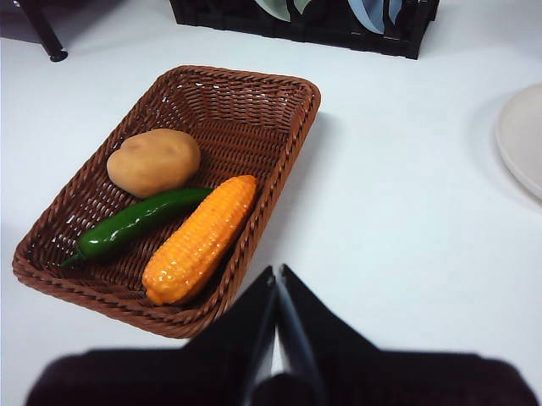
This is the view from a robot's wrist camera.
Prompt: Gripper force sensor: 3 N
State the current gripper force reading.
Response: The gripper force reading is 3 N.

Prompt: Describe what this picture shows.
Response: A brown woven basket holding a potato, a long green vegetable and an ear of corn sits on a white surface, with a dark rack at the top, part of a white round dish at the right and a dark gripper at the bottom.

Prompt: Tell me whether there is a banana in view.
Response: No, there isn't.

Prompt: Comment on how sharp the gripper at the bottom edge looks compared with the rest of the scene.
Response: The gripper is blurry, while the rest of the scene is fairly sharp.

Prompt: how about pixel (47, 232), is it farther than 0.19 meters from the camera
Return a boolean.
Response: true

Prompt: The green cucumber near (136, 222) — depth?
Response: 0.350 meters

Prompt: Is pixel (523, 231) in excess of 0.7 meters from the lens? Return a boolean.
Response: false

